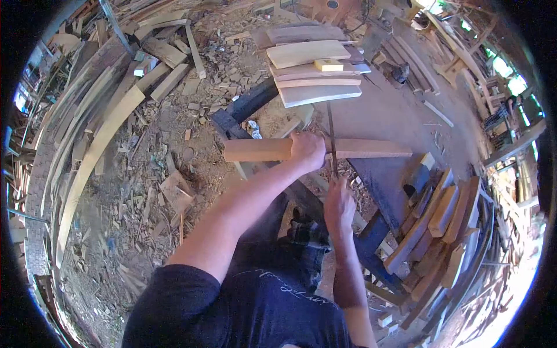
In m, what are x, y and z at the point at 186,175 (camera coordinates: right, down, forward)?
(-0.628, 0.002, 1.102)

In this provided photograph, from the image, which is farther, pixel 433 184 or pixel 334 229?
pixel 433 184

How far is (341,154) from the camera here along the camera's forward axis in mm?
446

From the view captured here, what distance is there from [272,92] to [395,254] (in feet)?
1.966

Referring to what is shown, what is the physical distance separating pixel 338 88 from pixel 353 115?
97 mm

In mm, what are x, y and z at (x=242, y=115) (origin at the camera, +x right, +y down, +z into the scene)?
(-107, -175, 499)

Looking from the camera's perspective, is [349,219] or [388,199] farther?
[388,199]

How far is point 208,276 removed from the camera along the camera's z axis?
0.178m

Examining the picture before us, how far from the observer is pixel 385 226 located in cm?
41.8

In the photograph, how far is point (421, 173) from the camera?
1.407 ft

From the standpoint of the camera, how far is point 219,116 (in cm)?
48.5

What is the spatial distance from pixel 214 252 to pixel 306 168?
0.800 feet

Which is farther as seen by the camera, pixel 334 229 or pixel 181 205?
pixel 181 205

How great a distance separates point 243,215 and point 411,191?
0.466 metres

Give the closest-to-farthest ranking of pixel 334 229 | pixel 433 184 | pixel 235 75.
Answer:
1. pixel 334 229
2. pixel 433 184
3. pixel 235 75

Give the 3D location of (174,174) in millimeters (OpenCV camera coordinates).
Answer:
(-730, -2, 1100)

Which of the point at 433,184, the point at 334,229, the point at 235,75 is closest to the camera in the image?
the point at 334,229

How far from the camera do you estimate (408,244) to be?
373 mm

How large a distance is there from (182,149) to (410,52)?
2.845m

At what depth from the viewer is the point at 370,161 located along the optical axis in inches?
17.90

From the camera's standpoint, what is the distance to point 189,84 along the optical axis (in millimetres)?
1307

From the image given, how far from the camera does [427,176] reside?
42.4cm

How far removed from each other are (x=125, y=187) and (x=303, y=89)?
1441 mm
